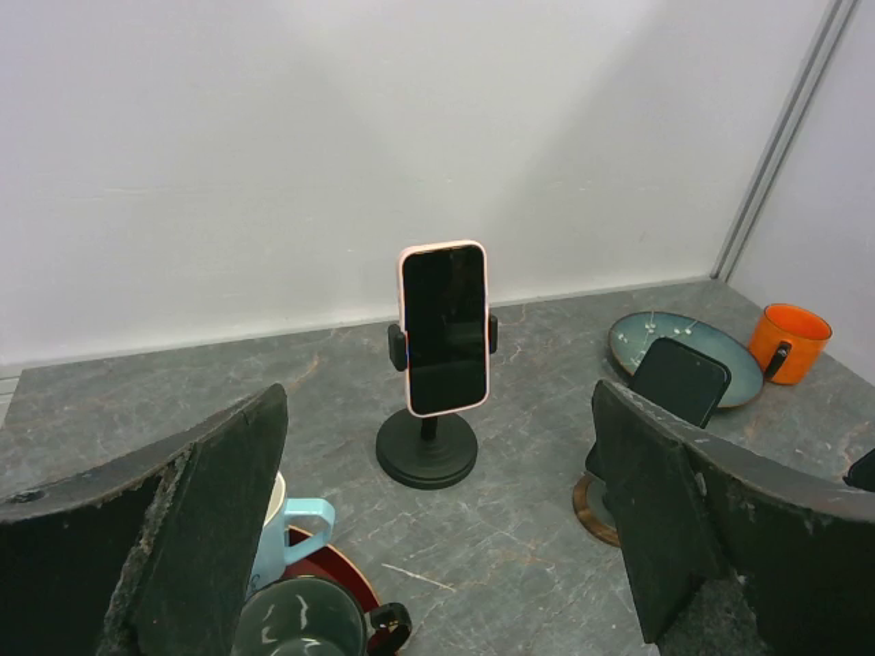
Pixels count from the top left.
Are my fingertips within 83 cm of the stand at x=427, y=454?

Yes

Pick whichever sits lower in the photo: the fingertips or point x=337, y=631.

Point x=337, y=631.

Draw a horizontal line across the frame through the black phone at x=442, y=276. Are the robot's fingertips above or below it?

Below.

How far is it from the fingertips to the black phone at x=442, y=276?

About 29.0 cm.

